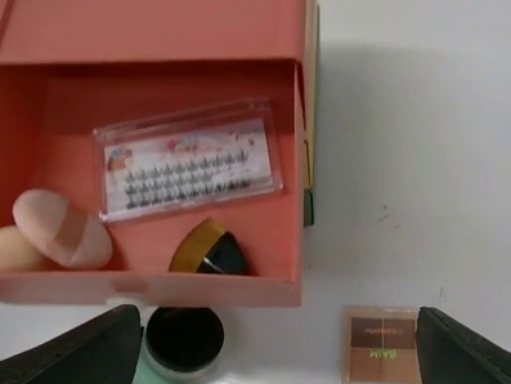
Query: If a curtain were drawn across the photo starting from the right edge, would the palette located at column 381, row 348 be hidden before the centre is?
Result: yes
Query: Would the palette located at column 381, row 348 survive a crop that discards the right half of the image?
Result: no
